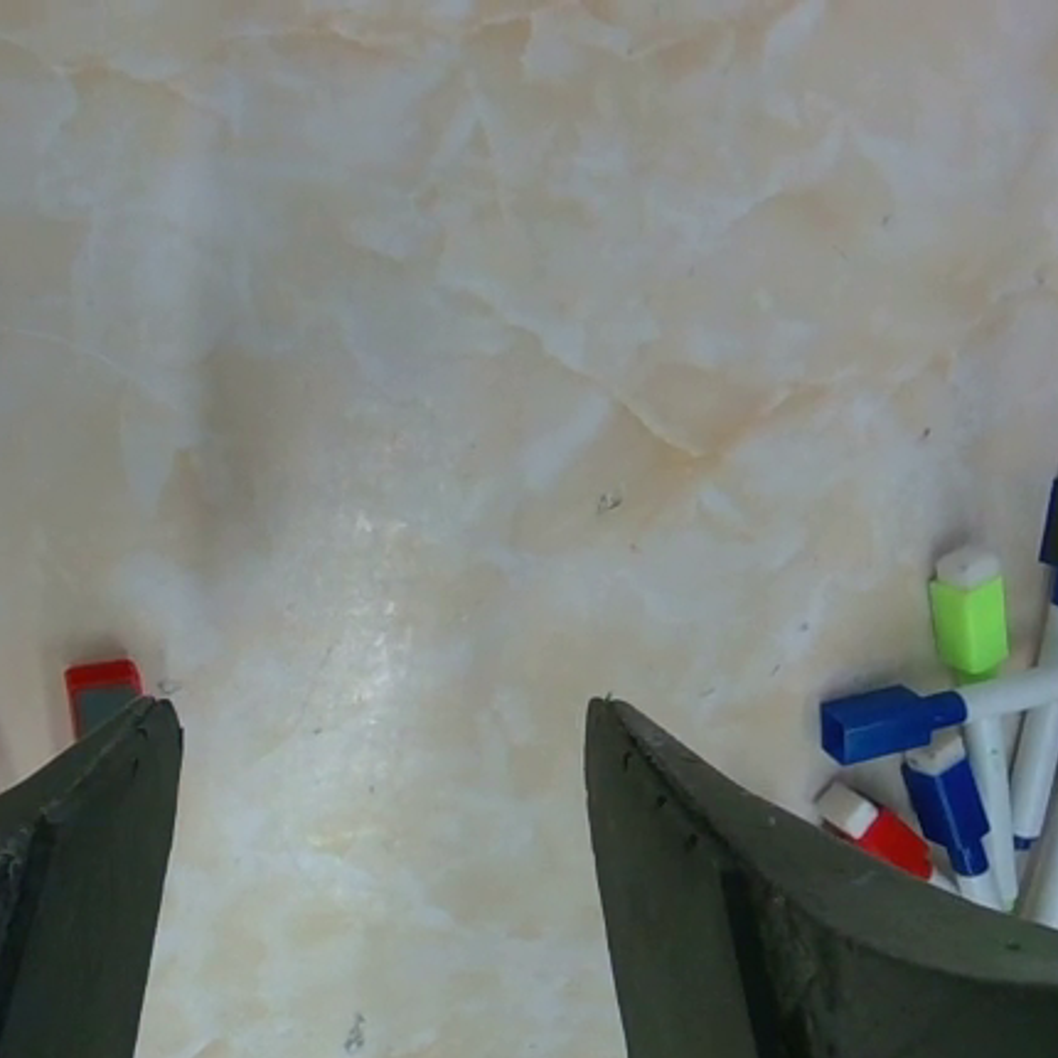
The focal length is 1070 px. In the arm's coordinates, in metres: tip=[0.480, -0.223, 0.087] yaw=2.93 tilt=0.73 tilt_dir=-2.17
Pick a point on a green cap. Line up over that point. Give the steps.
Green cap: pixel (965, 591)
Spot straight below the gripper: (271, 621)
Error right in the image ≈ 0.170 m
Error up in the image ≈ -0.003 m
Image right, in the arm's axes = (cos(yaw), sin(yaw)) = (cos(2.93), sin(2.93)) = (-0.978, 0.210)
Image up, in the arm's axes = (-sin(yaw), cos(yaw)) = (-0.210, -0.978)
Move = error right × image right + error up × image up = 0.170 × (-0.978, 0.210) + (-0.003) × (-0.210, -0.978) = (-0.166, 0.039) m
New position = tip + move = (0.480, -0.223) + (-0.166, 0.039) = (0.314, -0.184) m
Length of the move = √((-0.166)² + 0.039²) = 0.171 m
Lined up to begin with (within 0.02 m)? 0.171 ≥ 0.02, so no
